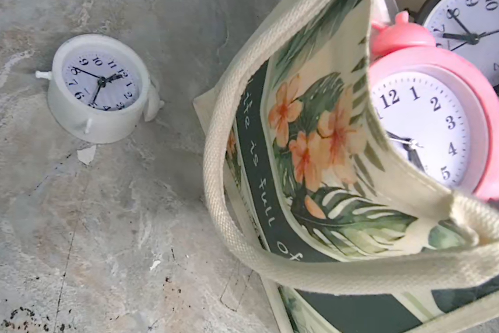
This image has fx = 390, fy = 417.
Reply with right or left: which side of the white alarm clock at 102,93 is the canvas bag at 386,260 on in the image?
right
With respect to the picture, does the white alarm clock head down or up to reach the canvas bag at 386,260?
down
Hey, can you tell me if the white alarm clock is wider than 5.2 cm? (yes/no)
Yes
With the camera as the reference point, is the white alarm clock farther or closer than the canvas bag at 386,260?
farther
